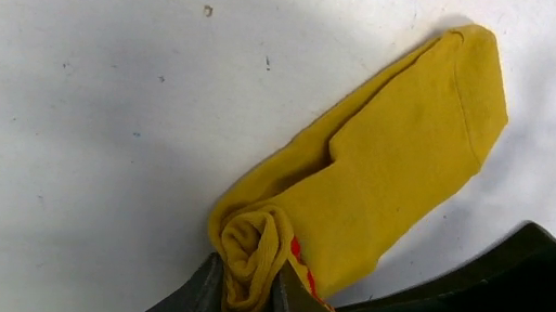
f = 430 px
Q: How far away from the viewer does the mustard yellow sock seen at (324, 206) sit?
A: Approx. 16.4 cm.
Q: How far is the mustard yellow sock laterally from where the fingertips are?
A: Right by 2.7 cm.
